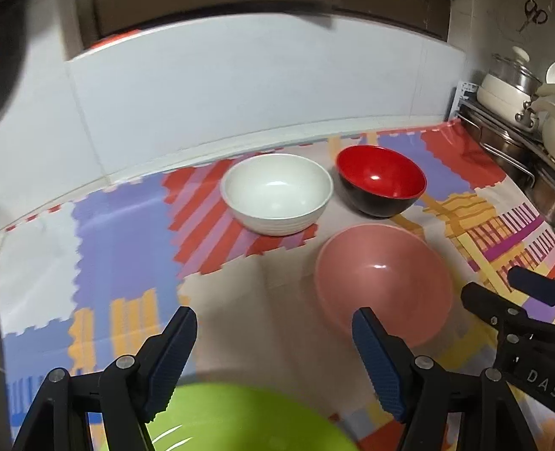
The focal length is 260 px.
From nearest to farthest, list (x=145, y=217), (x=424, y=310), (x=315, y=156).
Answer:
(x=424, y=310) → (x=145, y=217) → (x=315, y=156)

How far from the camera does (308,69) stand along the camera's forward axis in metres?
0.34

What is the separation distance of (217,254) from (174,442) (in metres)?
0.20

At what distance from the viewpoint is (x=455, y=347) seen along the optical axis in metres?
0.20

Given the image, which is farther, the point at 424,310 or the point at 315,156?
the point at 315,156

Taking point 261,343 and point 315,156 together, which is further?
point 315,156

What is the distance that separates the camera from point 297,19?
0.28 meters

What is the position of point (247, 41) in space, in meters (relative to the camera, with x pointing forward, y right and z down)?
(0.284, -0.038, -0.246)

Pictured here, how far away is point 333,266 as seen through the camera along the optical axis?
23.5 centimetres

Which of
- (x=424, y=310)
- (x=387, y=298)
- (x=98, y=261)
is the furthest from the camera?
(x=98, y=261)

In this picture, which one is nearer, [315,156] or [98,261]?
[98,261]

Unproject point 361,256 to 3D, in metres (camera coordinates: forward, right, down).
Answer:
(0.251, 0.084, 0.031)

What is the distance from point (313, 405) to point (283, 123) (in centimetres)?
37.9

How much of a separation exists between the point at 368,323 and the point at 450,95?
0.66 metres

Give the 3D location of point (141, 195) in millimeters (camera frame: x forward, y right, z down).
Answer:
(344, -199, -47)

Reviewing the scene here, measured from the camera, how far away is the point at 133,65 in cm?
24.4

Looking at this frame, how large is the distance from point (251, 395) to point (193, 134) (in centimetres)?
33.3

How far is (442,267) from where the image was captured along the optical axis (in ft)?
0.69

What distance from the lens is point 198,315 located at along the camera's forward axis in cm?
23.8

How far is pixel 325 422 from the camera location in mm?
145

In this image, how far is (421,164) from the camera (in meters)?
0.44

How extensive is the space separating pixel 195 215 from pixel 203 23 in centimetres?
25.9

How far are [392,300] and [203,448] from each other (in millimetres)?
218
